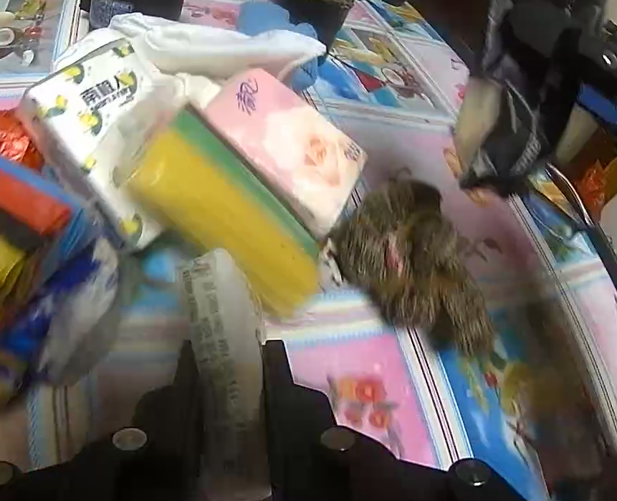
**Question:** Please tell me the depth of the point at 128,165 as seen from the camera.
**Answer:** 14.4 cm.

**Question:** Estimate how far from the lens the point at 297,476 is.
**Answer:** 7.4 cm.

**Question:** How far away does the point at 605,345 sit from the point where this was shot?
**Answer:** 27.0 cm.

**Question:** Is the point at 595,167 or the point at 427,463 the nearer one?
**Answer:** The point at 427,463.

